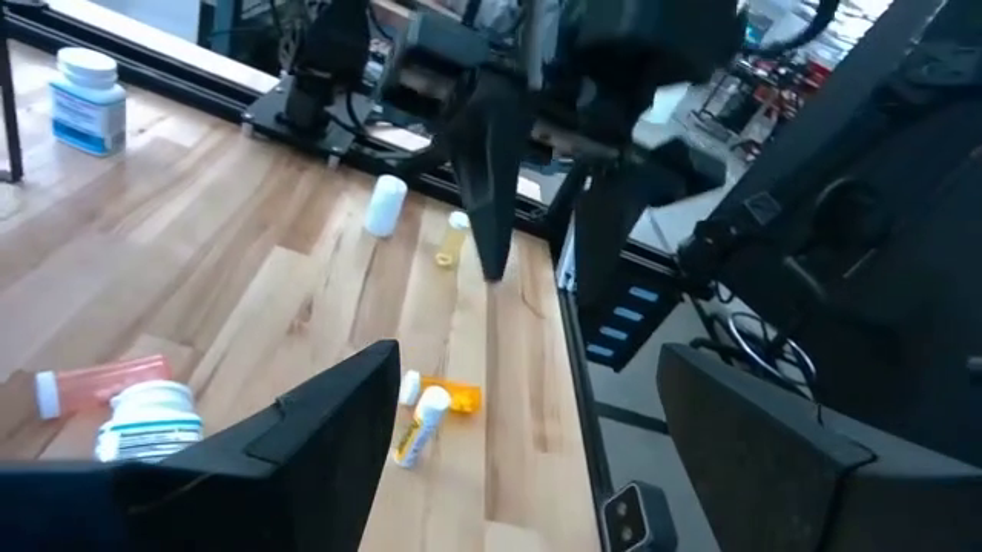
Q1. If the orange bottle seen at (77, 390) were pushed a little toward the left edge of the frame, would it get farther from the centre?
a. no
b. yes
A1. b.

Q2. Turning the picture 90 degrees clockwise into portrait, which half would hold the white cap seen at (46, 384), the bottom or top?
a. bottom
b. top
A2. b.

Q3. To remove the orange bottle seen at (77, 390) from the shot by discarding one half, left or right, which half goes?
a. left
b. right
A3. a.

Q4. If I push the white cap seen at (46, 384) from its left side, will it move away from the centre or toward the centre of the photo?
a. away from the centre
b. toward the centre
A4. b.

